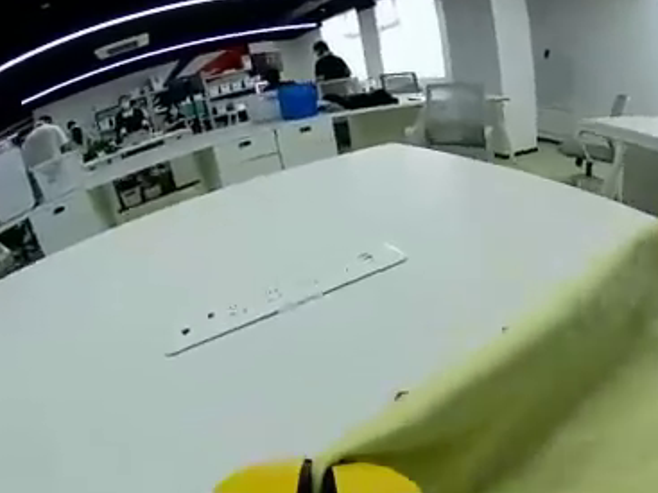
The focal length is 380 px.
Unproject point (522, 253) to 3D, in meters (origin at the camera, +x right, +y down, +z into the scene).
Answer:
(0.240, 0.002, 0.426)

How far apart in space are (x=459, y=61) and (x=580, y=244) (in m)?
4.332

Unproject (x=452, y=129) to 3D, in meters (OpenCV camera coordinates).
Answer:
(0.896, -0.867, 2.575)

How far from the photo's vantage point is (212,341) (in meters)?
0.355

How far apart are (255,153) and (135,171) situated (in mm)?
730

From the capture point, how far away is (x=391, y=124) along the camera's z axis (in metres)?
3.107

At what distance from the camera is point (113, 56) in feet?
16.172

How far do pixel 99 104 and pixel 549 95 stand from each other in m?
6.726

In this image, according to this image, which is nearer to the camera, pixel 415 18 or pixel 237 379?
pixel 237 379

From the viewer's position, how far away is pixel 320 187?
79.1cm

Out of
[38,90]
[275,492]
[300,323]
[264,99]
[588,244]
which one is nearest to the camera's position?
[275,492]

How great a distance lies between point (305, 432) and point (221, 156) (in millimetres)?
2117

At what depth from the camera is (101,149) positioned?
14.785 ft

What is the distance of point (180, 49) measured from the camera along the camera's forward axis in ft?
18.049

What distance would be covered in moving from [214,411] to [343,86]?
319.2 cm

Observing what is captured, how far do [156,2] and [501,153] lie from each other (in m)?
4.498

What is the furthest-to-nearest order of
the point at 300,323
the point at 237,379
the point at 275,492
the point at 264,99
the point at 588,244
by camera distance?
1. the point at 264,99
2. the point at 588,244
3. the point at 300,323
4. the point at 237,379
5. the point at 275,492

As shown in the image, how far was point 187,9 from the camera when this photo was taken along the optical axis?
4631 mm

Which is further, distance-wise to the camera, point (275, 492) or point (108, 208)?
point (108, 208)

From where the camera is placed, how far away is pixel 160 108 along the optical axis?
5307mm

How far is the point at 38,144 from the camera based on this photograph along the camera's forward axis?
3111mm

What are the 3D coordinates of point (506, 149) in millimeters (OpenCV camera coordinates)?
(1840, -1057, 3567)
